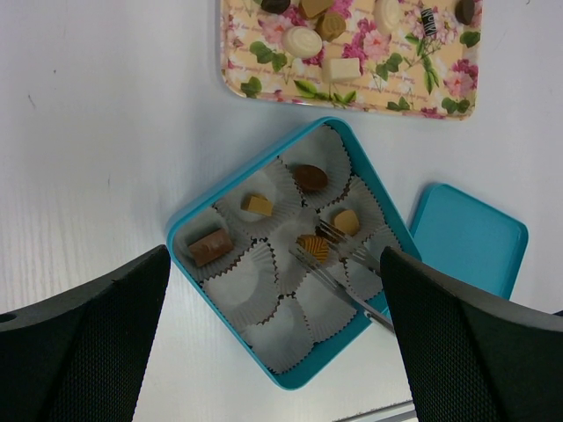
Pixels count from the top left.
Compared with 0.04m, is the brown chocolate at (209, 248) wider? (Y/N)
N
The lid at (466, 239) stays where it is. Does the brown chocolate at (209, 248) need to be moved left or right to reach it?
right
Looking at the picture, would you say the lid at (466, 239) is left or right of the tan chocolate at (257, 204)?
right
